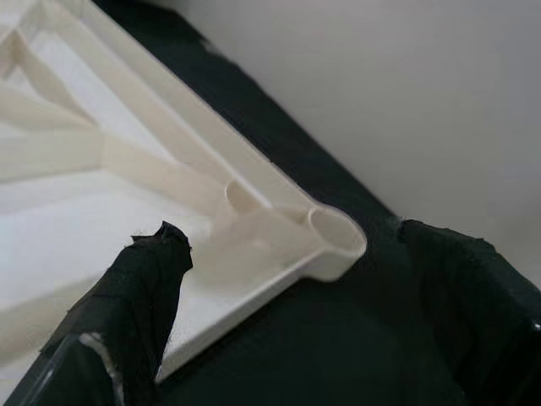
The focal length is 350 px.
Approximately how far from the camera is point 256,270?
0.246 metres

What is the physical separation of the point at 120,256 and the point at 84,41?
1.228ft

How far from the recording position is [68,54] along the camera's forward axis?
352 mm

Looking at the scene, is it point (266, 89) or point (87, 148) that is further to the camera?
point (266, 89)

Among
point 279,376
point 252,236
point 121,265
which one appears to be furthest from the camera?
point 252,236

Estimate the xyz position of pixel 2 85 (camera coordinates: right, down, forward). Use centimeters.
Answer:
(-20.7, -9.0, 26.1)

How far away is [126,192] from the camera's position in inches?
9.66

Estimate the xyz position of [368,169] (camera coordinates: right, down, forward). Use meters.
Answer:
(0.130, -0.049, 0.489)

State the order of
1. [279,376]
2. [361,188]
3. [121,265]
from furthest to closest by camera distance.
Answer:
[361,188] > [279,376] > [121,265]

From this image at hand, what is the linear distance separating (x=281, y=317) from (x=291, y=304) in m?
0.015

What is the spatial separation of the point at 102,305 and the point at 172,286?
2.6cm

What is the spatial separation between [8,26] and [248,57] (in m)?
0.334

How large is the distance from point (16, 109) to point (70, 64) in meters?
0.119

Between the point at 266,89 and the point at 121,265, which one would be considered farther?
the point at 266,89

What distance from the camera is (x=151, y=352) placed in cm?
7.3

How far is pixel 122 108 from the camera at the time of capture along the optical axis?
1.082 feet

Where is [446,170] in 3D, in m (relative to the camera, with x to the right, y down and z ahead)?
(0.213, -0.042, 0.432)

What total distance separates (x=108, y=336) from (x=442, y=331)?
7.0 centimetres

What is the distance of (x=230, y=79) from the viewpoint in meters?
0.545

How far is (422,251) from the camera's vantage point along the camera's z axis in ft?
0.296

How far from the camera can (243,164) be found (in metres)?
0.320

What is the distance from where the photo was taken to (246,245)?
0.259 m

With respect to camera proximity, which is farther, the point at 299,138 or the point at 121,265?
the point at 299,138
